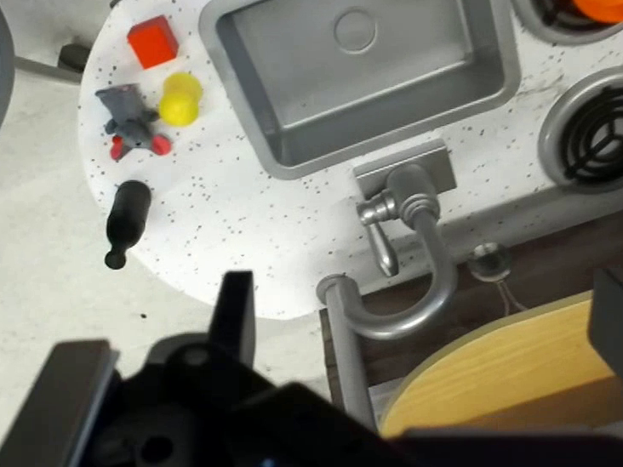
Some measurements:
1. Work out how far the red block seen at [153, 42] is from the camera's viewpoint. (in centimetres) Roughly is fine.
About 49 centimetres.
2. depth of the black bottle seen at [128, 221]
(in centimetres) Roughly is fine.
It's roughly 54 centimetres from the lens.
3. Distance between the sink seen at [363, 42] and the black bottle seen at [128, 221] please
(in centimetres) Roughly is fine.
I get 28 centimetres.
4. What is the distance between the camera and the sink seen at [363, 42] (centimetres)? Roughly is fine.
Approximately 60 centimetres.
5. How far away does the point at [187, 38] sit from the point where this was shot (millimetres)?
Somewhere near 518 millimetres.
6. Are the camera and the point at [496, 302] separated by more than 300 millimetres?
Yes.
